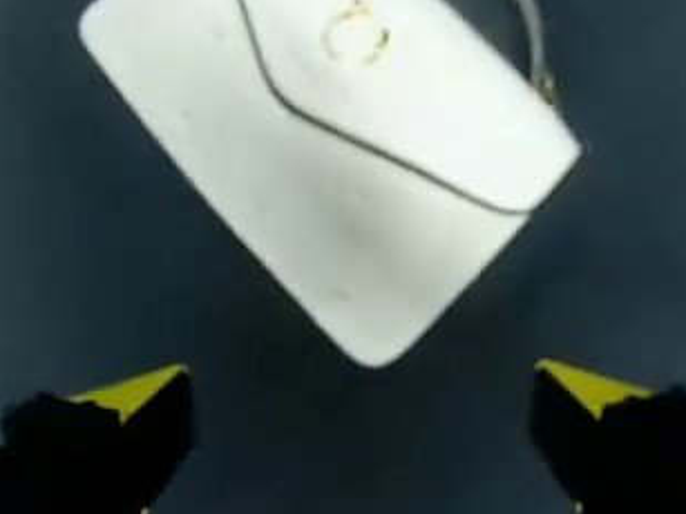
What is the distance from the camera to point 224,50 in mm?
174

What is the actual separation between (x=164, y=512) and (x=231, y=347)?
118 mm

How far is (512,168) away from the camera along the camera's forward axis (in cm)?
17.3

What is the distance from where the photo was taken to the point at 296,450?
235mm

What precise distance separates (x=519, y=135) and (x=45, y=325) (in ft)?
0.868

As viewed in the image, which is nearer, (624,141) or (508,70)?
(508,70)

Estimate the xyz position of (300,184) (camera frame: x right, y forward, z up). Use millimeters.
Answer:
(-16, 175, 27)

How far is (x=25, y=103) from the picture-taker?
0.231m

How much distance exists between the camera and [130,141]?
0.758 ft

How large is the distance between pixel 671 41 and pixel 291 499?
0.353 meters

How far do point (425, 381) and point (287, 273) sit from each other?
0.102 metres

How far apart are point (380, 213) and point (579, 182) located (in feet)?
0.410

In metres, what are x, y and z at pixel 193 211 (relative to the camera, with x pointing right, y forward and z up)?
(-0.076, 0.232, 0.022)

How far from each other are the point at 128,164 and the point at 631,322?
0.949ft

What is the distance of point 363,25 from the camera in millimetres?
170

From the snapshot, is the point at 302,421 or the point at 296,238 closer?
the point at 296,238

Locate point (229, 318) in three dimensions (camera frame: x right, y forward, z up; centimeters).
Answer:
(-5.7, 23.4, -3.2)

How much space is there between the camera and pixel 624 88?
22.5cm

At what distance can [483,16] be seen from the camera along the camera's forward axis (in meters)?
0.224

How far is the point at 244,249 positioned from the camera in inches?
9.14
